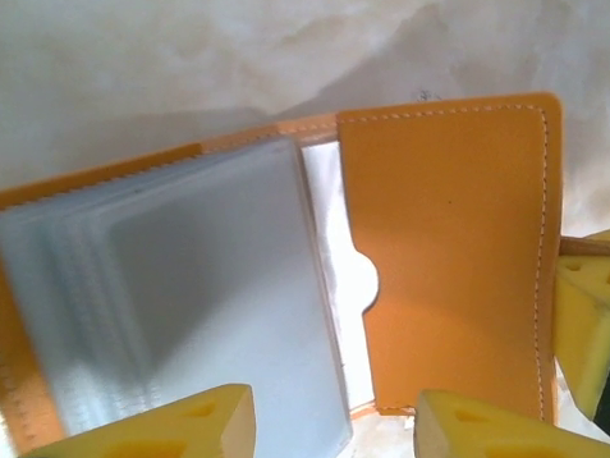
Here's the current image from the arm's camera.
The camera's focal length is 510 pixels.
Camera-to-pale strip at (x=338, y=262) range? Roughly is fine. 16 centimetres
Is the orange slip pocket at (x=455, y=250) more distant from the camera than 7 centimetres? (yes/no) yes
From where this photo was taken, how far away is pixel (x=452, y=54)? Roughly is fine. 17 centimetres
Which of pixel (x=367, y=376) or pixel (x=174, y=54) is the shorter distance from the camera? pixel (x=174, y=54)
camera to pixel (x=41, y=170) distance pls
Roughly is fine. 12 centimetres
